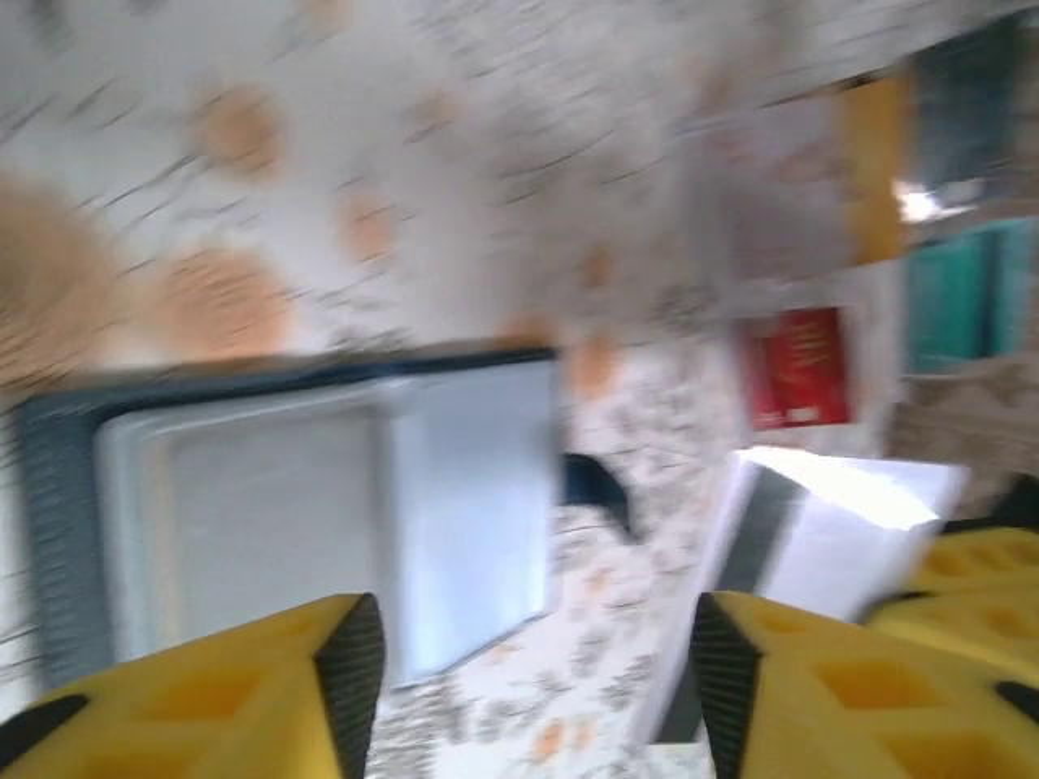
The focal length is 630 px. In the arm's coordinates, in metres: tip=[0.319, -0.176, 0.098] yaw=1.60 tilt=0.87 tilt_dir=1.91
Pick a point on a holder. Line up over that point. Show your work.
Holder: at (309, 503)
Spot straight below the gripper: (276, 495)
Error right in the image ~ 0.008 m
Error up in the image ~ -0.004 m
Image right, in the arm's axes = (cos(yaw), sin(yaw)) = (cos(1.60), sin(1.60)) = (-0.029, 1.000)
Image up, in the arm's axes = (-sin(yaw), cos(yaw)) = (-1.000, -0.029)
Move = error right * image right + error up * image up = 0.008 * (-0.029, 1.000) + (-0.004) * (-1.000, -0.029) = (0.004, 0.008) m
New position = tip + move = (0.319, -0.176) + (0.004, 0.008) = (0.323, -0.168) m
Length of the move = sqrt(0.004**2 + 0.008**2) = 0.009 m
Lined up before the move (within 0.02 m)? 0.009 < 0.02, so yes
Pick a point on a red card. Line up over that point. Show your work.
Red card: at (796, 369)
Spot straight below the gripper: (276, 495)
Error right in the image ~ 0.286 m
Error up in the image ~ -0.011 m (as if seen from straight overhead; perspective puts the point's pixel above the landing spot)
Image right, in the arm's axes = (cos(yaw), sin(yaw)) = (cos(1.60), sin(1.60)) = (-0.029, 1.000)
Image up, in the arm's axes = (-sin(yaw), cos(yaw)) = (-1.000, -0.029)
Move = error right * image right + error up * image up = 0.286 * (-0.029, 1.000) + (-0.011) * (-1.000, -0.029) = (0.003, 0.286) m
New position = tip + move = (0.319, -0.176) + (0.003, 0.286) = (0.322, 0.110) m
Length of the move = sqrt(0.003**2 + 0.286**2) = 0.286 m
Lined up before the move (within 0.02 m)? 0.286 >= 0.02, so no
